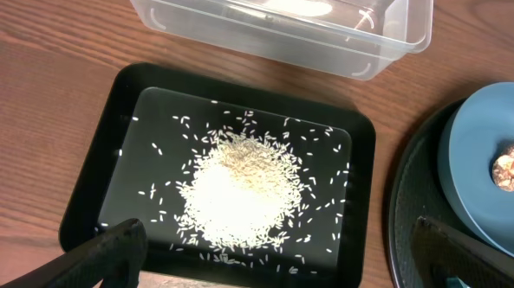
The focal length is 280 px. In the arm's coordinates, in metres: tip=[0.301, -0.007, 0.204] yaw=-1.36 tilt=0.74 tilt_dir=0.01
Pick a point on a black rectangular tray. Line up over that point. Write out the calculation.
Black rectangular tray: at (120, 174)
Going straight down, the gripper lands at: (242, 216)
Offset right in the image ≈ -0.127 m
Offset up in the image ≈ 0.042 m
Image right, in the arm's axes = (cos(yaw), sin(yaw)) = (cos(-1.36), sin(-1.36)) = (0.209, -0.978)
Image up, in the arm's axes = (-sin(yaw), cos(yaw)) = (0.978, 0.209)
Move = offset right × image right + offset up × image up = -0.127 × (0.209, -0.978) + 0.042 × (0.978, 0.209) = (0.015, 0.133) m
New position = tip + move = (0.301, -0.007) + (0.015, 0.133) = (0.316, 0.126) m
Distance to move = √(0.015² + 0.133²) = 0.134 m
Lined up before moving (within 0.02 m)? 0.134 ≥ 0.02, so no
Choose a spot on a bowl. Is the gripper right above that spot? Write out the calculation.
Bowl: at (504, 118)
Going straight down, the gripper lands at: (242, 216)
Offset right in the image ≈ 0.330 m
Offset up in the image ≈ 0.123 m
Image right, in the arm's axes = (cos(yaw), sin(yaw)) = (cos(-1.36), sin(-1.36)) = (0.209, -0.978)
Image up, in the arm's axes = (-sin(yaw), cos(yaw)) = (0.978, 0.209)
Move = offset right × image right + offset up × image up = 0.330 × (0.209, -0.978) + 0.123 × (0.978, 0.209) = (0.189, -0.297) m
New position = tip + move = (0.301, -0.007) + (0.189, -0.297) = (0.490, -0.304) m
Distance to move = √(0.189² + (-0.297)²) = 0.352 m
Lined up (within 0.02 m)? 0.352 ≥ 0.02, so no
